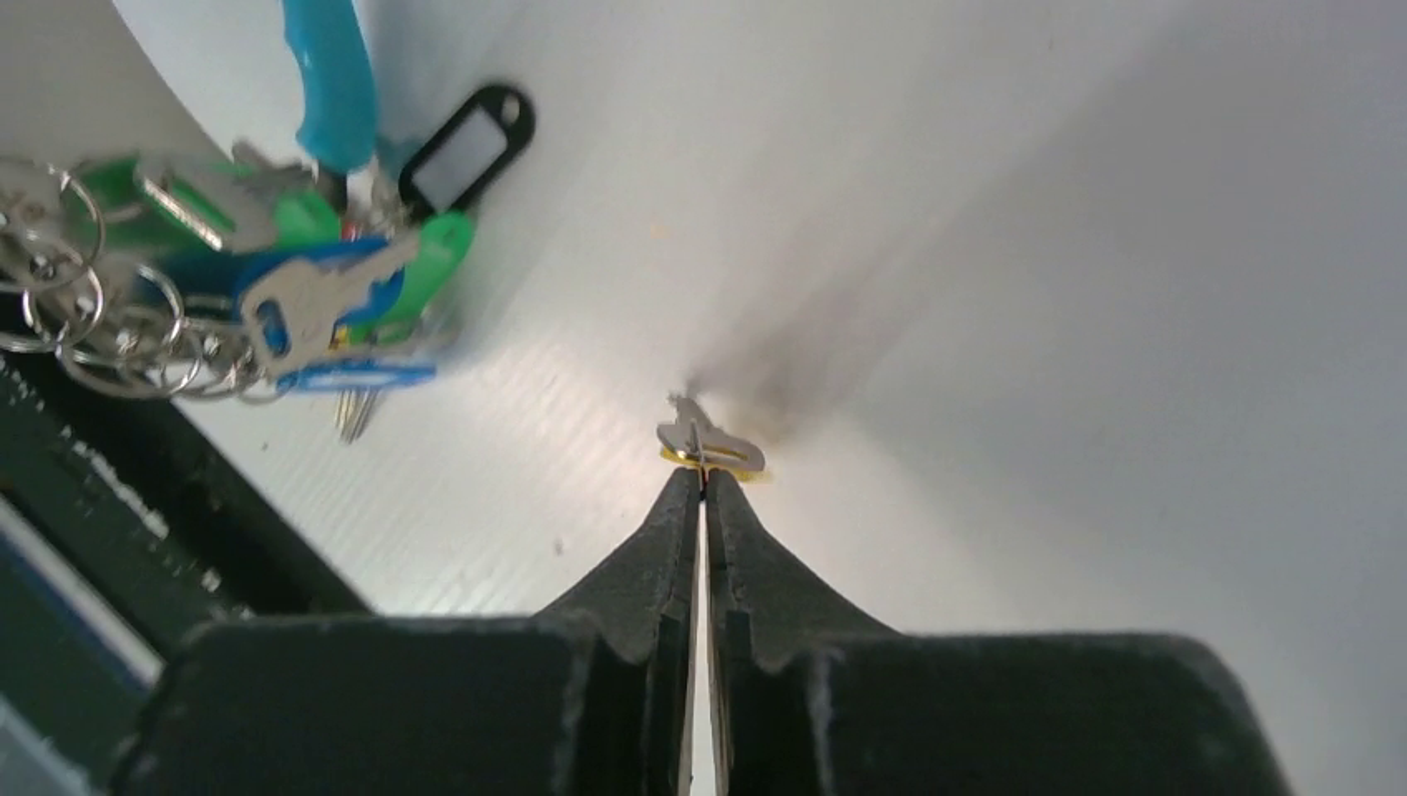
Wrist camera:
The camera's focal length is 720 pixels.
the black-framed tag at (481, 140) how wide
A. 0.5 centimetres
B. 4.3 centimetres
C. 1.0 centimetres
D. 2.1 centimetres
D
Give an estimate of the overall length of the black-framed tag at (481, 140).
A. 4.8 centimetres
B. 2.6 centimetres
A
